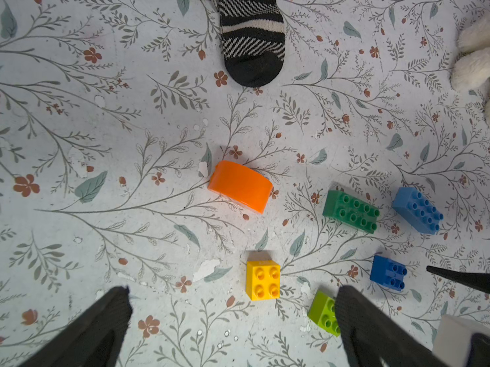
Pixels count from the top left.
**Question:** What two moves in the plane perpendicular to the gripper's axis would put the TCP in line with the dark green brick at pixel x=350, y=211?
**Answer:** right 13.4 centimeters, down 6.9 centimeters

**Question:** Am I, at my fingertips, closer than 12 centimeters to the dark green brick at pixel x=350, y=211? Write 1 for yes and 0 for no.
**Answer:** 0

